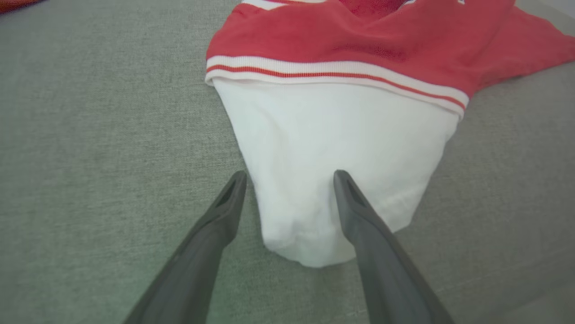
The distance between the lens and point (281, 311) is 3.6 in.
The distance from the camera to point (81, 190) is 3.9 in.
Of point (204, 62) and the sleeve at (332, 148), the camera is farther from point (204, 62).
The range offset of point (95, 118) beyond point (108, 222) is 0.8 in.
Point (409, 165) appears at a camera distance of 4.4 in.
Between point (108, 222) and the sleeve at (332, 148), the distance is 4.4 in.
